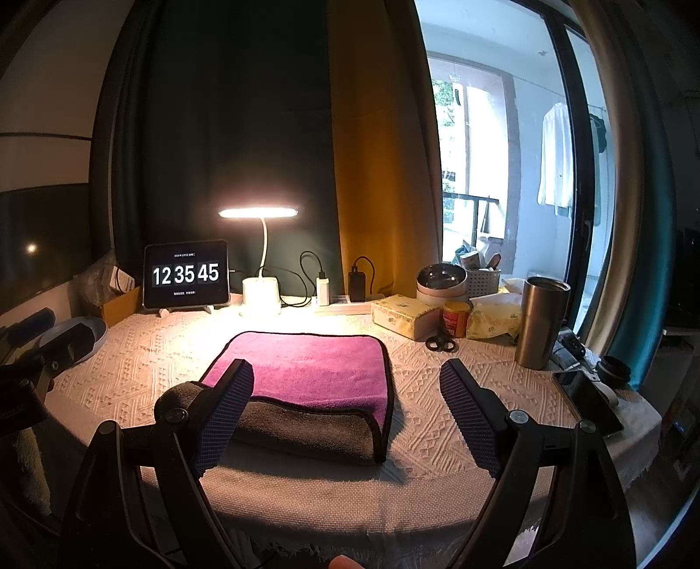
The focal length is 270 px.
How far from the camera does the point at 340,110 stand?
0.56m

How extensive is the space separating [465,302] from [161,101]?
99.0 cm

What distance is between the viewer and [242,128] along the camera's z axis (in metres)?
0.56

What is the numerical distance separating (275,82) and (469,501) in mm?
854

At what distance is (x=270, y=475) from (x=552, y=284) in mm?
502

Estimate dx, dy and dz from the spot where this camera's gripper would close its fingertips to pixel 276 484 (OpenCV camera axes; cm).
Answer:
(-7.2, 16.3, 8.2)

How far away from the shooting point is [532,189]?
1819 millimetres

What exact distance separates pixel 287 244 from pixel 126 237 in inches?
20.11

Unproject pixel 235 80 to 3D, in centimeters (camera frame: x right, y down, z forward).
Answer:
(-29.7, -54.4, 51.3)

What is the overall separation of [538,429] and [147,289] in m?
0.77

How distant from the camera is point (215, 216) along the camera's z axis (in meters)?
0.65

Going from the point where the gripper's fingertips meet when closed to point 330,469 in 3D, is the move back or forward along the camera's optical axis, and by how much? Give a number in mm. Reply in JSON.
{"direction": "forward", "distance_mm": 106}

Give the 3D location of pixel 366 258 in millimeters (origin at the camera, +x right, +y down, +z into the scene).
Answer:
(48, -67, 660)

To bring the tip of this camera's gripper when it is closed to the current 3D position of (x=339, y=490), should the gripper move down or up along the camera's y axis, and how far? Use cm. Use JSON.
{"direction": "down", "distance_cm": 16.5}

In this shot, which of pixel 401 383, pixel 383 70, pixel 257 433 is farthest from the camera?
pixel 383 70

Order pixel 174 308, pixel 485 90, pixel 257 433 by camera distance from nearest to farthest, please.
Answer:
pixel 257 433, pixel 174 308, pixel 485 90

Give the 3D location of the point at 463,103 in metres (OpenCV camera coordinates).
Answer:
(1.075, -1.698, 1.909)

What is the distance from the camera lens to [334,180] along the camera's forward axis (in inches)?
24.56

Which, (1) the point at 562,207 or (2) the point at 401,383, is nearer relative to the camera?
(2) the point at 401,383

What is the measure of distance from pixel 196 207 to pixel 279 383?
541mm

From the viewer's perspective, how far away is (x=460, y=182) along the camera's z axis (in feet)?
7.31

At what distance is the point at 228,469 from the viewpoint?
0.721 ft

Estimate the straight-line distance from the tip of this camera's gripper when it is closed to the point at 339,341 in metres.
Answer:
0.39

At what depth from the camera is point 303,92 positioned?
53.5cm

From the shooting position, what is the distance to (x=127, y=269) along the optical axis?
58.8 cm

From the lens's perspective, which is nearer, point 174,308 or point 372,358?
point 372,358

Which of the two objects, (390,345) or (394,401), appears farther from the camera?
(390,345)
